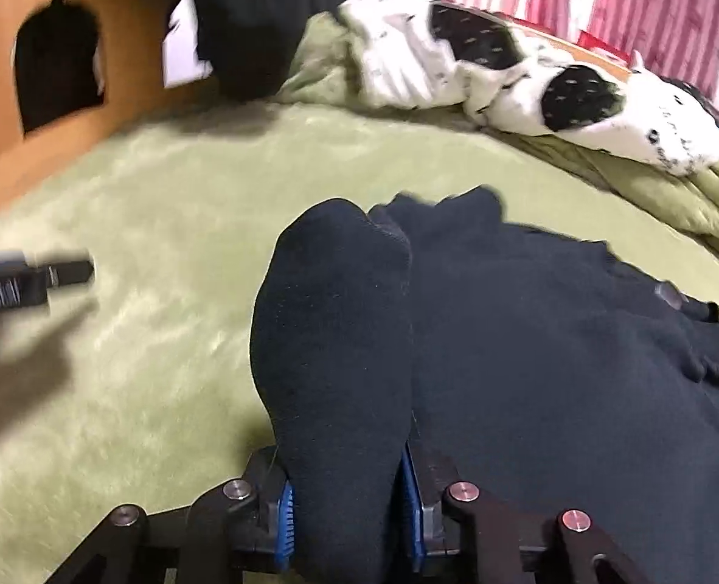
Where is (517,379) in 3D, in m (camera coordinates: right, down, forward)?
(0.071, 0.038, 0.155)

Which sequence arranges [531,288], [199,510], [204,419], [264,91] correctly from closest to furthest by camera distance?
[199,510], [204,419], [531,288], [264,91]

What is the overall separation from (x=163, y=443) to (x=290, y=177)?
270mm

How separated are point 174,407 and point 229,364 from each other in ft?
0.11

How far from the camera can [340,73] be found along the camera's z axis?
0.56m

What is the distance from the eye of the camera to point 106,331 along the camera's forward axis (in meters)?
0.17

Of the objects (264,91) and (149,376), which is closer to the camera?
(149,376)

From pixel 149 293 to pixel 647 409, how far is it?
281 mm

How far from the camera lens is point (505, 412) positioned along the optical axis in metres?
0.14

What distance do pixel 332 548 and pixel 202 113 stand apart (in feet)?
1.94

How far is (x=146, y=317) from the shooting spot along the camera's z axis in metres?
0.18

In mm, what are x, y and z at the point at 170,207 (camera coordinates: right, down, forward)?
(-153, -72, 274)

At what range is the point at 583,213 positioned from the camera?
404mm

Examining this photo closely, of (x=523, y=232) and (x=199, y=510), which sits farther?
(x=523, y=232)

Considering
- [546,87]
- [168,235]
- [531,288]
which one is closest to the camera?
[531,288]

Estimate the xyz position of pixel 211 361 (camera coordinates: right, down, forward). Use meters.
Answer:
(-0.071, 0.032, 0.168)

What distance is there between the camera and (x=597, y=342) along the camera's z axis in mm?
178

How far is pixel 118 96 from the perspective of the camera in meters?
0.38

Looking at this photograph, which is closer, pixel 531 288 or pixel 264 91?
pixel 531 288

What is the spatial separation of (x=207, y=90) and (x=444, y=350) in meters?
0.61

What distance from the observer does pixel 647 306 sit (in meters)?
0.23

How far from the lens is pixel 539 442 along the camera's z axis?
13.1cm
